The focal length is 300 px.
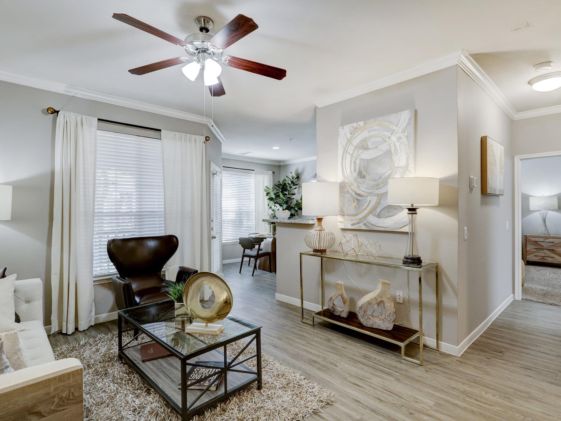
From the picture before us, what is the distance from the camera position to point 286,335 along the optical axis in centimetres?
309

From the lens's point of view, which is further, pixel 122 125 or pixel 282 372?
pixel 122 125

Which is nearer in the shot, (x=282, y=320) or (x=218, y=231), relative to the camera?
(x=282, y=320)

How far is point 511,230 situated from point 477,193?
1597 millimetres

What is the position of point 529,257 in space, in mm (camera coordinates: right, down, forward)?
(5451, 1028, 6475)

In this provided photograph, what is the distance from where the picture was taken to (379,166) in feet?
10.0

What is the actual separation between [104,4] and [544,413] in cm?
382

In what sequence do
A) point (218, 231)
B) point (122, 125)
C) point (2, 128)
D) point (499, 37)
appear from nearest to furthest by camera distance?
point (499, 37) < point (2, 128) < point (122, 125) < point (218, 231)

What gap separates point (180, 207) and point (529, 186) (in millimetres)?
7640

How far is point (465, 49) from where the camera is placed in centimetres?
250

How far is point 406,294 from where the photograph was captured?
2907mm

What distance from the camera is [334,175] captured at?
3.53 m

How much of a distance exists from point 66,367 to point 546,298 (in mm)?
5470

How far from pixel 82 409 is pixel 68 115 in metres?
3.09

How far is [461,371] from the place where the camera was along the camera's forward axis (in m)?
2.34

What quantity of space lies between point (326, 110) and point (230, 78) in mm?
1235

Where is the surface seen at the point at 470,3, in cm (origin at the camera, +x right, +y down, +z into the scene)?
(124, -135, 194)

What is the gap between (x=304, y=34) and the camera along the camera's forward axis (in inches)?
91.0

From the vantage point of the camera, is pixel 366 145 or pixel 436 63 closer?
pixel 436 63

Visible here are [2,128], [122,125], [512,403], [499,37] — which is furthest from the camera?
[122,125]

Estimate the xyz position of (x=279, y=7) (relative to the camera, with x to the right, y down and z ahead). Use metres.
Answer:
(0.00, -1.34, 2.00)

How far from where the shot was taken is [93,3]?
1.98 metres

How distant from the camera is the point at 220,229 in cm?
557
